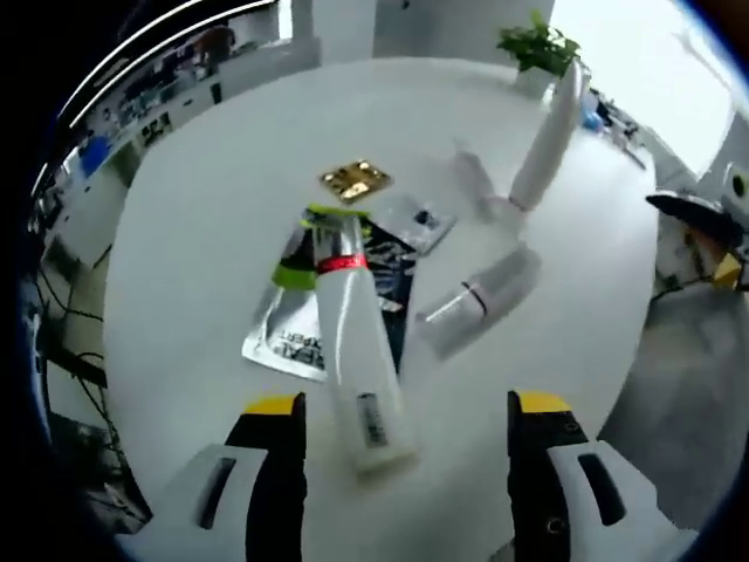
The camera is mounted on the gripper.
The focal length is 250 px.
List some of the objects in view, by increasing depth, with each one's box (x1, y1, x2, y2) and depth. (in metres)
- white squeeze tube: [314, 214, 415, 472], 0.112 m
- white plastic bottle: [509, 61, 584, 212], 0.159 m
- clear plastic bottle: [417, 244, 541, 358], 0.167 m
- silver foil packet: [242, 210, 417, 382], 0.170 m
- silver foil packet: [370, 194, 456, 256], 0.227 m
- gold square packet: [319, 159, 392, 205], 0.257 m

